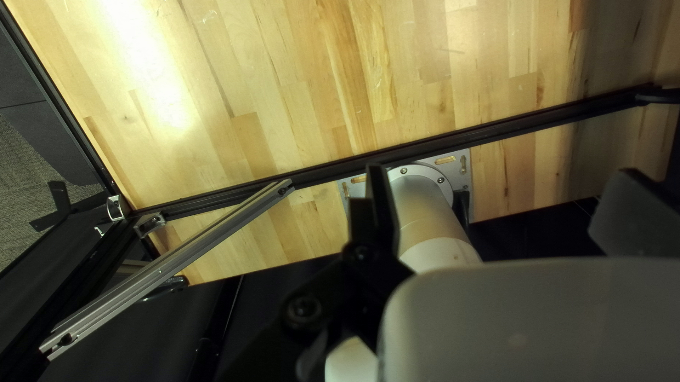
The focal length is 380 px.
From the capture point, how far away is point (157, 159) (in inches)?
19.65

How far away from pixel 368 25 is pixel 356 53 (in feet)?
0.108

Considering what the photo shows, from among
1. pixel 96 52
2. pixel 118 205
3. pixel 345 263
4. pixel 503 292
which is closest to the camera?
pixel 503 292

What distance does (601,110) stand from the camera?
1.582ft

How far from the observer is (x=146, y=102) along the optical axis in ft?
1.515

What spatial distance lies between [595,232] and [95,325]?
15.67 inches

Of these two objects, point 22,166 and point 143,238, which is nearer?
point 143,238

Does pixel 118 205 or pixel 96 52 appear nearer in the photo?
pixel 96 52

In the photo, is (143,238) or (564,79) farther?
(143,238)

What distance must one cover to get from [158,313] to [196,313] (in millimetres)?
79

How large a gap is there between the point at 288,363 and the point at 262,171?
446 mm

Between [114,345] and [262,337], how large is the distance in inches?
31.21

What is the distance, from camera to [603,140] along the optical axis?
0.511 metres

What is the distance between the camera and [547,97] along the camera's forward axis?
1.582ft

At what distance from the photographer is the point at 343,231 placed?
0.570m

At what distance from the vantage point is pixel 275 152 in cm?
50.2

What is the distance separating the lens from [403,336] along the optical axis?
0.219ft

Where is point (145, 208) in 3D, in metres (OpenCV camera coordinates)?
(-0.273, 0.028, 0.533)

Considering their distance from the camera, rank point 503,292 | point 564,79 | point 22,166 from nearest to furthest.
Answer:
1. point 503,292
2. point 564,79
3. point 22,166

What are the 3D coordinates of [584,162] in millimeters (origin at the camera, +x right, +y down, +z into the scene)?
(348, -36, 527)

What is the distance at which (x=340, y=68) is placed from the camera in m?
0.452

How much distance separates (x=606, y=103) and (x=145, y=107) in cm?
58.2

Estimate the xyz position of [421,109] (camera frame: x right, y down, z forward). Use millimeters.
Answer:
(109, -102, 482)
